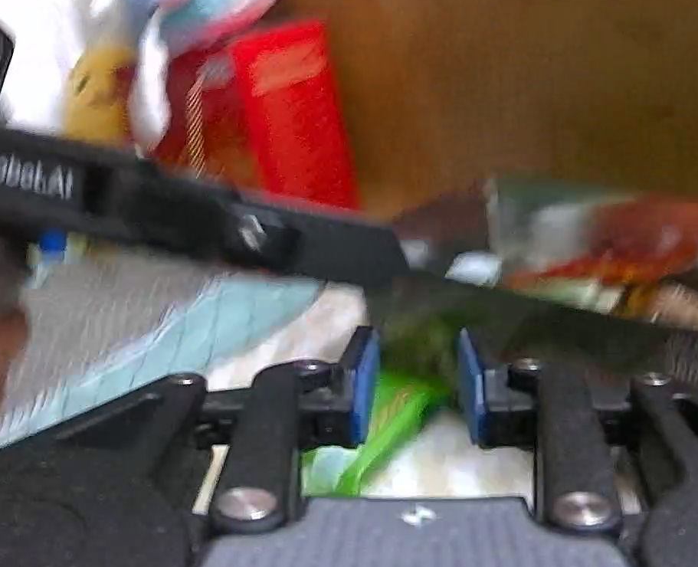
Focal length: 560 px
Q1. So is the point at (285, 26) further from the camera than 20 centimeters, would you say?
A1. yes

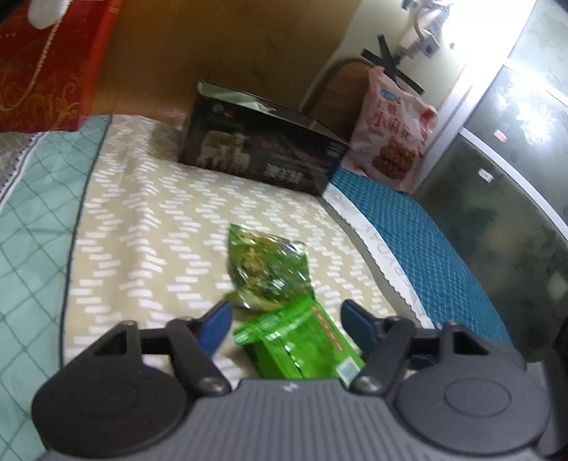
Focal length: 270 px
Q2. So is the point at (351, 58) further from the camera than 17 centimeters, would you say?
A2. yes

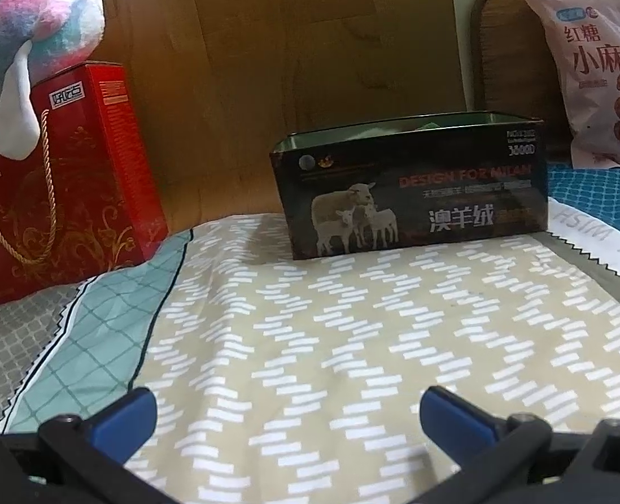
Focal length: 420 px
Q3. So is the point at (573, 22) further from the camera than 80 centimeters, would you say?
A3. no

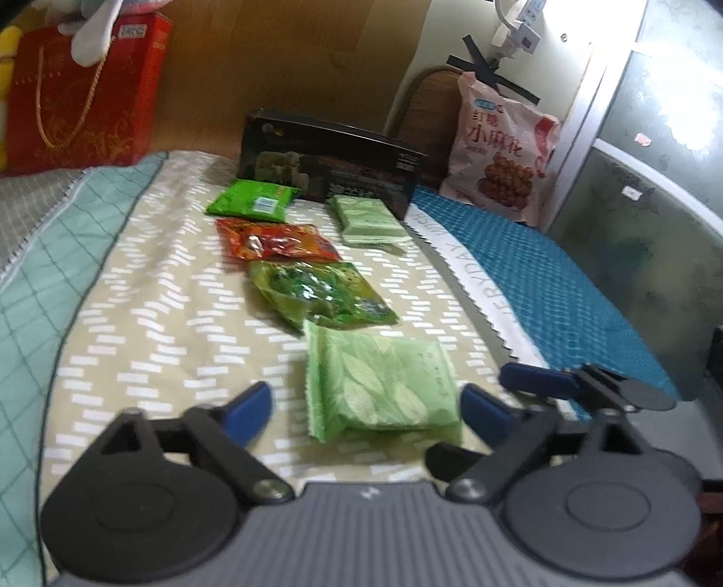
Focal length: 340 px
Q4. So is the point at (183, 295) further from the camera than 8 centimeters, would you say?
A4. yes

